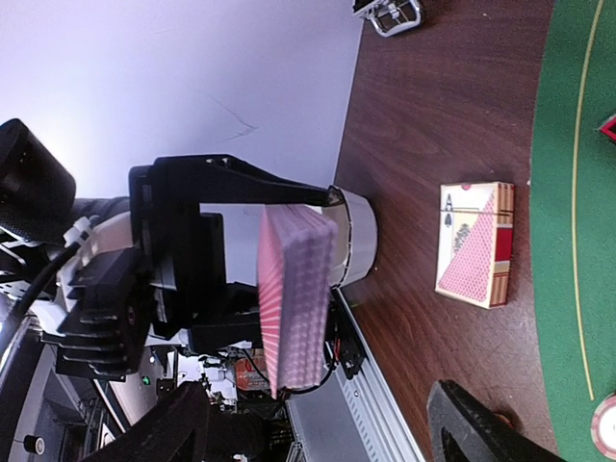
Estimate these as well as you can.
The z-distance from the camera to the spot at pixel (112, 266) is 10.4 cm.
The camera sees the spot at pixel (521, 304) at a depth of 19.7 cm.
Between the spot at pixel (203, 326) and the spot at pixel (500, 360), the distance is 21.4 cm.
The spot at pixel (71, 166) and the spot at pixel (221, 80) sit about 33.6 cm from each other.
The distance from the camera to the spot at pixel (513, 184) is 20.7 cm.
